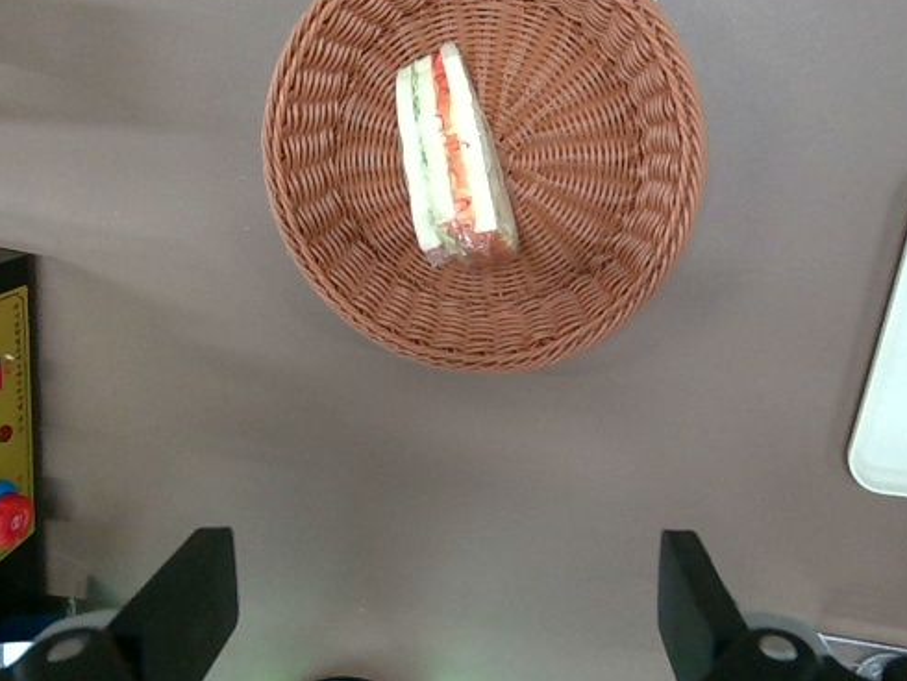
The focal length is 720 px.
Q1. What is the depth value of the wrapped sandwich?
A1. 41.5 cm

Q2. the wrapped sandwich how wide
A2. 5.6 cm

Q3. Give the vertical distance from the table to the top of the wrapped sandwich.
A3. 13.1 cm

